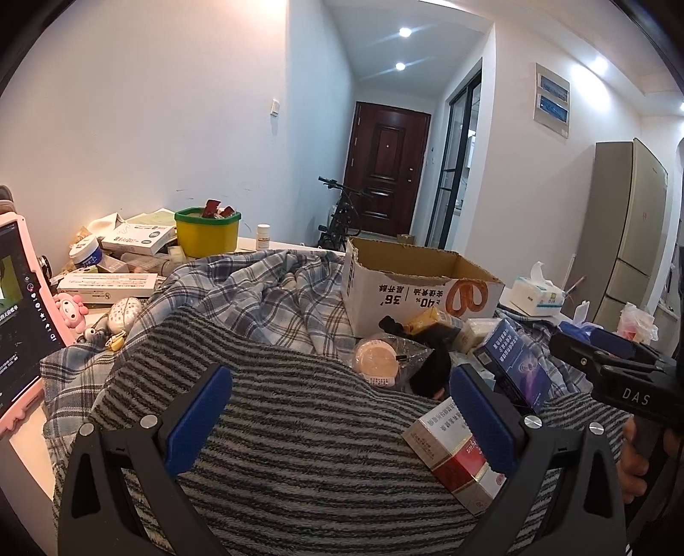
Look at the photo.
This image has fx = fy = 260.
Prompt: Find the distance between the wrapped round pastry at pixel (376, 359) and the camera. [centimetres] A rough figure will do. Tell me briefly.
Response: Somewhere near 22 cm.

Prompt: What is the depth value of the point at (243, 308)? [centimetres] A rough figure will do. Tell me briefly.
Response: About 30 cm from the camera.

Prompt: What's the distance to the striped towel at pixel (278, 448) from the camera position? [centimetres] A rough figure will do. Answer in a sentence.
Response: It's 14 cm away.

Prompt: The yellow tub at pixel (207, 233) — depth? [centimetres] A rough figure will do. Answer in a sentence.
Response: I'd say 46 cm.

